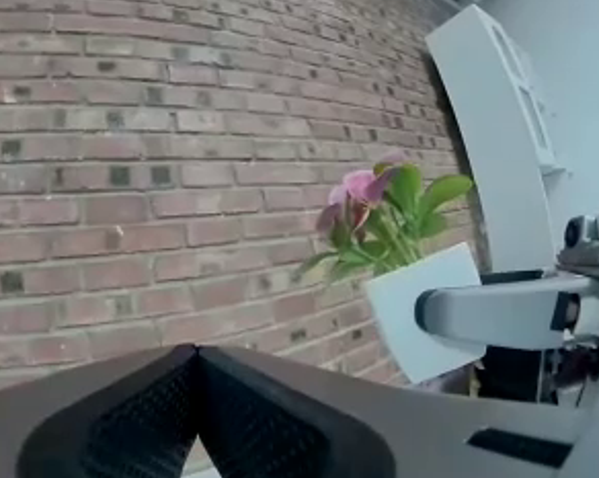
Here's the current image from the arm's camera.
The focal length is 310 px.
Work out how far the flowers at <384, 212> is from the camera's viewpoint. Roughly is fine.
0.21 meters
Is point <440, 99> less than 3.1 meters away from where the picture was taken?
Yep
distance from camera to point <343, 403>? Roughly is fine.
0.07 meters
How much distance separates the camera from point <46, 158>? Roughly is fine.
0.40 meters
Need to know if point <251, 150> is further from the camera than point <300, 442>.
Yep
Compared with point <368, 9>, is point <210, 236> farther from the camera?
Nope
